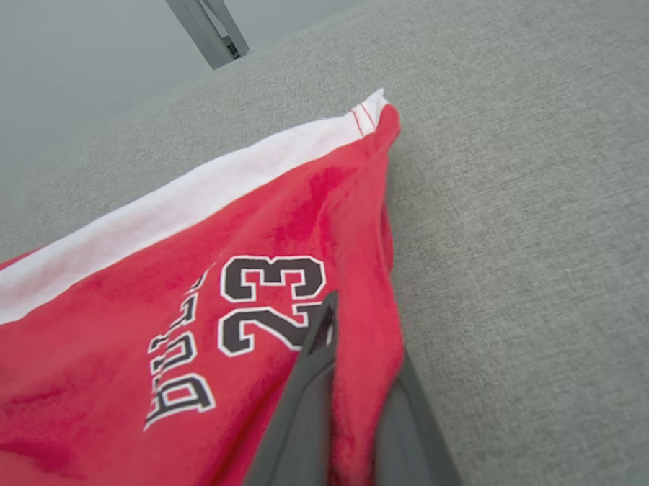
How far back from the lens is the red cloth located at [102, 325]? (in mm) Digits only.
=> 149
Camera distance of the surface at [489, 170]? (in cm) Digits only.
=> 14.0
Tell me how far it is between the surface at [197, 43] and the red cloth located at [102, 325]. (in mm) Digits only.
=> 517
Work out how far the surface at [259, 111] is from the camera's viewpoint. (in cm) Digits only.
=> 23.3
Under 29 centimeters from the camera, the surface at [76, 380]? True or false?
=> True
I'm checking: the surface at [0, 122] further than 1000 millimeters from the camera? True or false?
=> False
